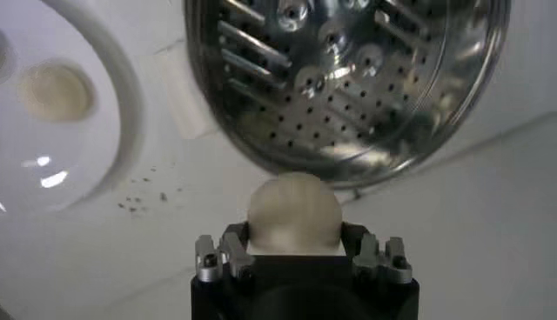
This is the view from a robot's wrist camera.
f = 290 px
> Is the distance from the camera to the surface at 117,41 smaller than the distance from the camera to the surface at 228,32?
A. No
B. Yes
A
> Tell me how far into the scene the perforated steamer at 348,79 sits, measured from the camera.
A. 33cm
B. 23cm
A
> Now find how far the surface at 414,143 is from the perforated steamer at 348,79.
A. 1cm
B. 10cm
C. 5cm
D. 2cm
B
